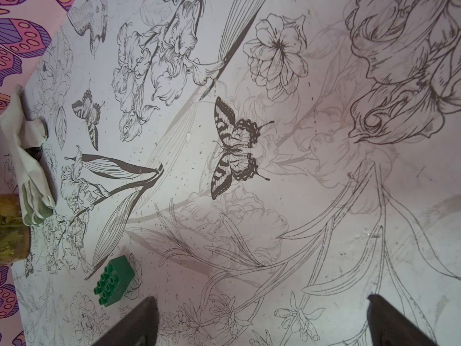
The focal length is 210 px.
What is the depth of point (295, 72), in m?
0.168
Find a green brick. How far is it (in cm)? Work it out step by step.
Position in the image: (117, 274)
Opposite edges: (100, 304), (126, 259)
Size in pixels = sqrt((126 - 100)^2 + (304 - 259)^2) = 52 px
True size ≈ 6.9 cm
Distance = focal length * true size / size in pixels = 210 * 6.9 / 52 = 27.9 cm
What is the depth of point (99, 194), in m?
0.320
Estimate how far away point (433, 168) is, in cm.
13.2
